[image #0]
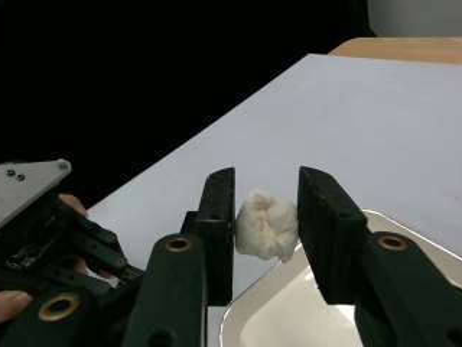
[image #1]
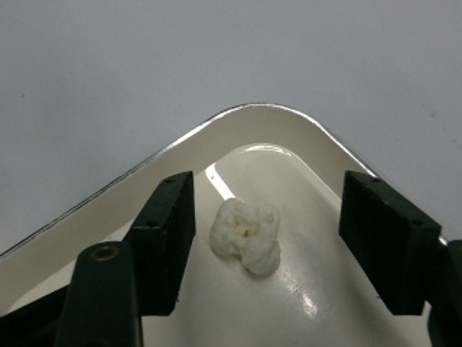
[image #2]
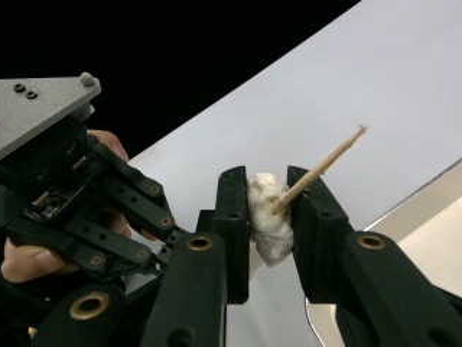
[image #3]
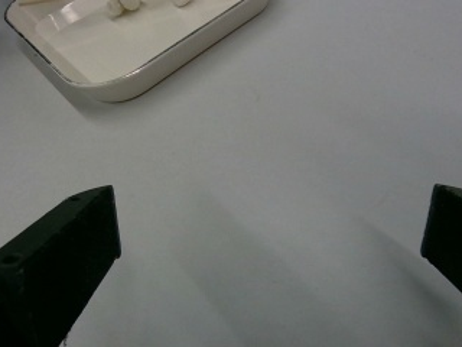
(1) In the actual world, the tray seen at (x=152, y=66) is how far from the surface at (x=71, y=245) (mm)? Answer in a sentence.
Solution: The surface at (x=71, y=245) lies at a distance from the tray seen at (x=152, y=66) of about 117 mm.
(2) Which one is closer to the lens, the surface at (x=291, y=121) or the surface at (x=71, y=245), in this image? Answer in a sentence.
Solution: In this photo, of the surface at (x=291, y=121) and the surface at (x=71, y=245), the one closer to the camera is the surface at (x=71, y=245).
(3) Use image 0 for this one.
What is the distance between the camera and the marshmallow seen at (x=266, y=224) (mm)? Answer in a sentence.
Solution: The marshmallow seen at (x=266, y=224) lies at roughly 91 mm from the camera.
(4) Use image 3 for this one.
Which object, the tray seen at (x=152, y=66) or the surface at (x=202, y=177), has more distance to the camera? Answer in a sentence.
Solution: Of the tray seen at (x=152, y=66) and the surface at (x=202, y=177), the one sitting further away is the tray seen at (x=152, y=66).
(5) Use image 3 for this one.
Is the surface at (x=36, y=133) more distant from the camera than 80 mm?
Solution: Yes
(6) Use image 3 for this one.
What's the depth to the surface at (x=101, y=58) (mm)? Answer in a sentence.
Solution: From the lens, the surface at (x=101, y=58) is about 199 mm away.
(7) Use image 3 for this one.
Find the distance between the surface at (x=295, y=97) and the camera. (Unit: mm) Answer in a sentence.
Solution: In camera coordinates, the surface at (x=295, y=97) has a depth of 157 mm.
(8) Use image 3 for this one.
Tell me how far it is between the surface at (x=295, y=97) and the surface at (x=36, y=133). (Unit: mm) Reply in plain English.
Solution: Straight-line distance, the surface at (x=295, y=97) to the surface at (x=36, y=133): 140 mm.
